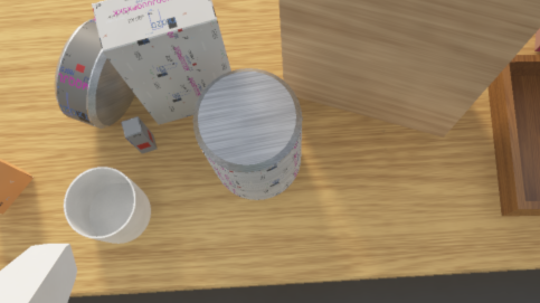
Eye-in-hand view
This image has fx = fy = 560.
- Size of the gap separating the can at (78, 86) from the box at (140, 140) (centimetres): 2 centimeters
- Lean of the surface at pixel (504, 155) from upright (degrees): 0°
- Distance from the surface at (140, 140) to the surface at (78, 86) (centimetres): 6 centimeters
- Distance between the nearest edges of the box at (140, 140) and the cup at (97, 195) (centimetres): 3 centimeters
